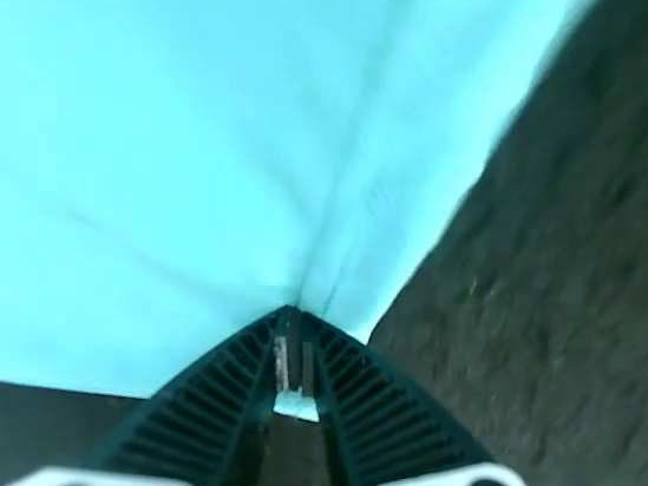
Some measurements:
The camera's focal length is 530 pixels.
**What's the depth of point [331, 137] in this frame, in centimeters?**
11.8 cm

**Point [4, 419] or point [72, 317], farther from camera?**
point [4, 419]

**So how far away from us is point [619, 330] in this picture, in centimeters?**
13.8 cm

